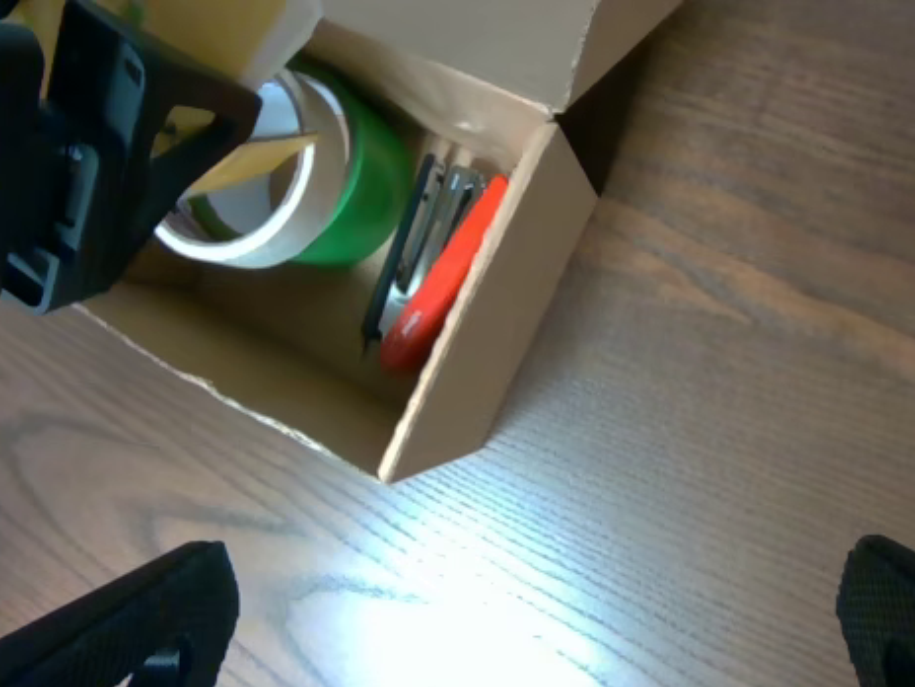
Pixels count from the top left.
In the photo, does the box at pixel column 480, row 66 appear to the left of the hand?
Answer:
yes
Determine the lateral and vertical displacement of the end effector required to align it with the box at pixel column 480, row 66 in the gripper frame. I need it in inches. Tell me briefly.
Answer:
You'd move 0.7 inches to the left and 2.7 inches up.
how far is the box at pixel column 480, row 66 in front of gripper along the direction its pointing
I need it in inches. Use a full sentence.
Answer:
Moving straight along its axis, the tool tip reaches the level of the box at pixel column 480, row 66 after 6.1 inches.
